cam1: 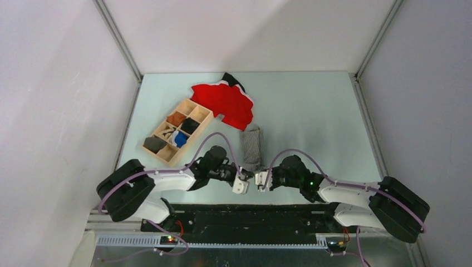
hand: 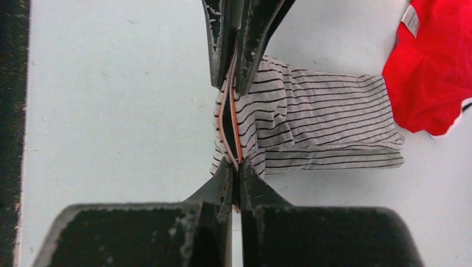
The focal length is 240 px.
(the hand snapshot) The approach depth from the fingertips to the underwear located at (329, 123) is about 7.0 cm.
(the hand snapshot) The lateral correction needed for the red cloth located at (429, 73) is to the right.
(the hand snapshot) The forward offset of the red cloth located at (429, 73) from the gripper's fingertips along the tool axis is 16.9 cm.
